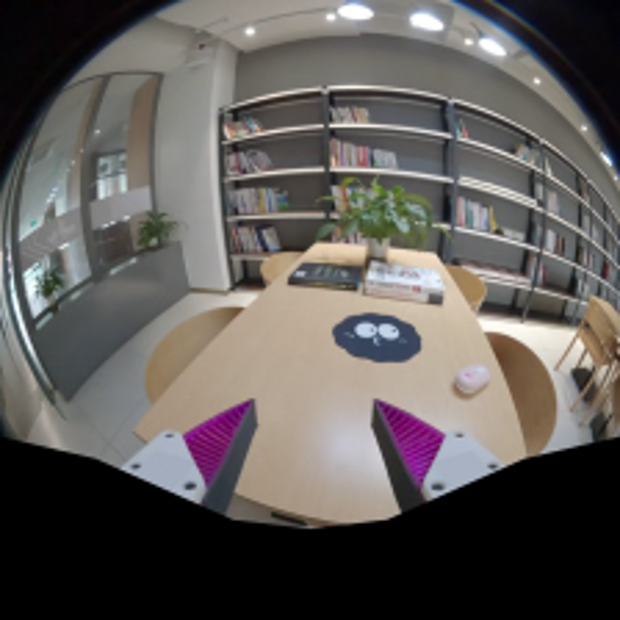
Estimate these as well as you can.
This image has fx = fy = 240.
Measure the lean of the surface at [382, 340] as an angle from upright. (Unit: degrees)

88

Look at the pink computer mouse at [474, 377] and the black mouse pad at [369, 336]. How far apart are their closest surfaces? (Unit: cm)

12.2

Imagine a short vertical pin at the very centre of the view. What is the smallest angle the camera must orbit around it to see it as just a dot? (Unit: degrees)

61

